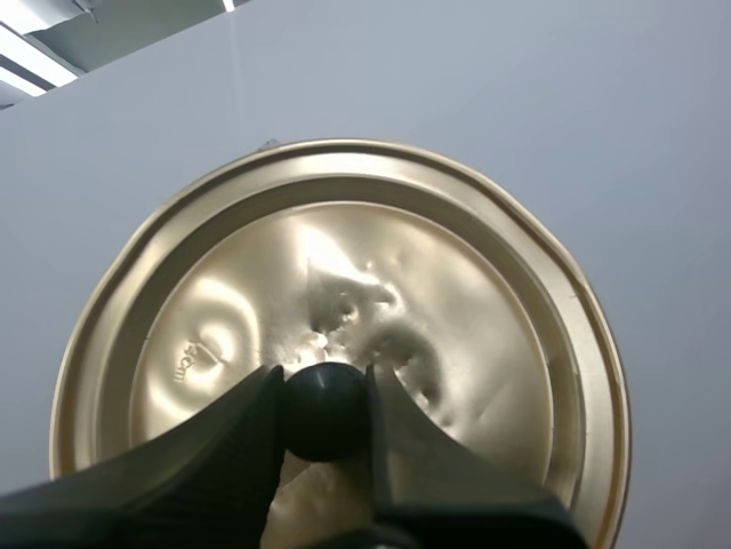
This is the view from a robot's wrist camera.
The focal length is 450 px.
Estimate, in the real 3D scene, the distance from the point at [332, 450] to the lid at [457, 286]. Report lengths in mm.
approx. 64 mm
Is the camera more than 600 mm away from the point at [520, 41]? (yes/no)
no
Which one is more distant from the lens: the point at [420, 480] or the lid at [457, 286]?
the lid at [457, 286]
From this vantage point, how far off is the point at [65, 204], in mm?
approx. 340 mm
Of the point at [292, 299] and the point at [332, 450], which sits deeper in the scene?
the point at [292, 299]
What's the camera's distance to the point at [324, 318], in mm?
approx. 144 mm
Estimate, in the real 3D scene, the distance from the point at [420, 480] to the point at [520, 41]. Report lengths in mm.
approx. 354 mm
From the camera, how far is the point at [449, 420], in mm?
approx. 137 mm
